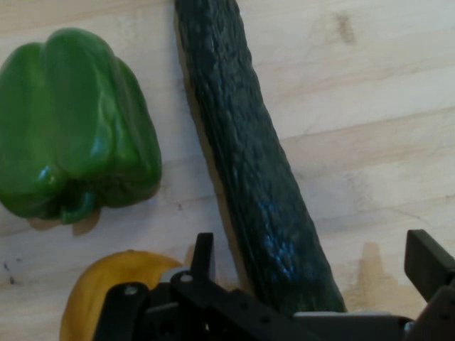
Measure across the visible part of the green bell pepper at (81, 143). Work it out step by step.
Actual size ~ 9.0 cm
Opposite edges: (81, 29), (81, 219)
Size in pixels = 219 - 29 = 190 px
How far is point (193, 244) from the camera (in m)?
0.238
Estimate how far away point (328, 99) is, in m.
0.256
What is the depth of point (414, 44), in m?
0.264
